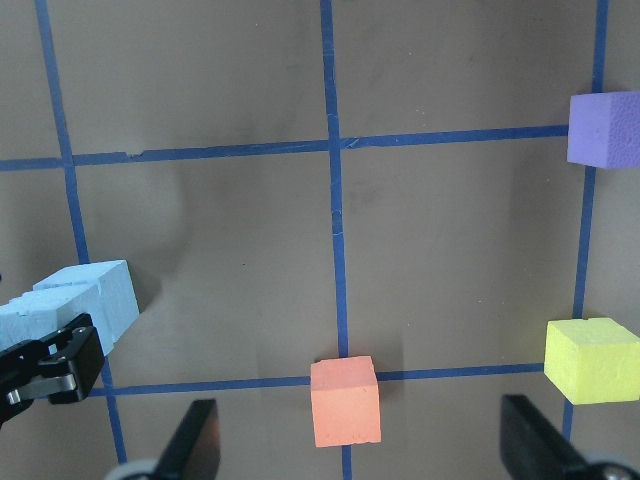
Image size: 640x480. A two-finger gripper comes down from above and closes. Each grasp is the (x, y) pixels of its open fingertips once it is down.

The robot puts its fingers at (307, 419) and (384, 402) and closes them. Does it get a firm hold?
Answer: Yes

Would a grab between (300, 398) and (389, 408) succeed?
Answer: Yes

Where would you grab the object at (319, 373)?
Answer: [[302, 402], [386, 394]]

